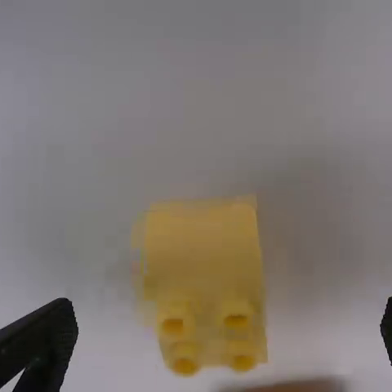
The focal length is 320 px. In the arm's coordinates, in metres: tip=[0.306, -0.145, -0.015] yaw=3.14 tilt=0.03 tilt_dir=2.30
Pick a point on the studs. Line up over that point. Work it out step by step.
Studs: pixel (237, 319)
Spot straight below the gripper: (230, 314)
Offset right in the image ~ 0.002 m
Offset up in the image ~ 0.003 m
Image right, in the arm's axes = (cos(yaw), sin(yaw)) = (cos(3.14), sin(3.14)) = (-1.000, 0.002)
Image up, in the arm's axes = (-sin(yaw), cos(yaw)) = (-0.002, -1.000)
Move = offset right * image right + offset up * image up = 0.002 * (-1.000, 0.002) + 0.003 * (-0.002, -1.000) = (-0.002, -0.003) m
New position = tip + move = (0.306, -0.145) + (-0.002, -0.003) = (0.304, -0.148) m
Distance to move = sqrt((-0.002)**2 + (-0.003)**2) = 0.004 m
Lined up to begin with (within 0.02 m)? 0.004 < 0.02, so yes
